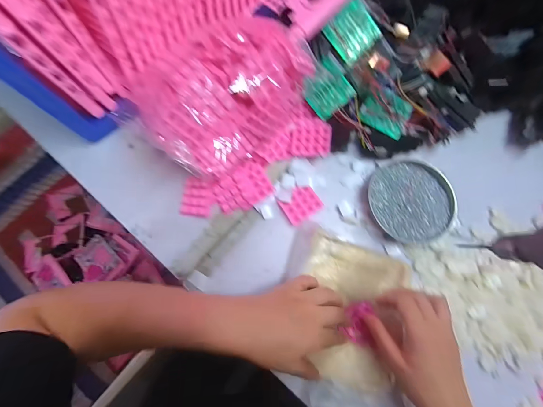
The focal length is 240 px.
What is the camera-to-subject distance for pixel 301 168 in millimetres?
397

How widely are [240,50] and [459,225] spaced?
42.5 cm

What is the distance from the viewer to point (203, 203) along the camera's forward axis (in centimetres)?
36.7

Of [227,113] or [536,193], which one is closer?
[227,113]

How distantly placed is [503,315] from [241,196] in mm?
427

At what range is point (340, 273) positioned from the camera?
0.343 m

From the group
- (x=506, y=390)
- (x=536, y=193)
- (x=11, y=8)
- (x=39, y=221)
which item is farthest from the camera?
(x=39, y=221)

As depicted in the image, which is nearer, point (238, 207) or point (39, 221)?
point (238, 207)

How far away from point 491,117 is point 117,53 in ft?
2.043

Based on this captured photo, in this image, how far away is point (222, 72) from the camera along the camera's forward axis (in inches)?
11.91

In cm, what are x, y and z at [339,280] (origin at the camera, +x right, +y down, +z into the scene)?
(9.7, 11.0, 34.2)

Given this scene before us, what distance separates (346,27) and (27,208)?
1.291 m

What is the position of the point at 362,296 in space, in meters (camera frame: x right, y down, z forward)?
(0.130, 0.133, 0.342)

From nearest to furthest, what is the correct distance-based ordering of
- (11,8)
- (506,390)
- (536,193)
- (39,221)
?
1. (11,8)
2. (506,390)
3. (536,193)
4. (39,221)

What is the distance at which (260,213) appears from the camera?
1.249ft

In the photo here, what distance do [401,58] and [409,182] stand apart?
197 millimetres

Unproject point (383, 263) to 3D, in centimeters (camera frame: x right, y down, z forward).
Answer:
(16.3, 8.8, 34.7)

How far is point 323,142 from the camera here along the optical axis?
38.0 centimetres

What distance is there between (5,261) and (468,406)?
140.3 cm

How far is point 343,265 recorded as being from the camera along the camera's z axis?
34.6cm

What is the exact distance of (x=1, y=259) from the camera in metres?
0.909

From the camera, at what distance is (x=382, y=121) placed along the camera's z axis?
39.0cm
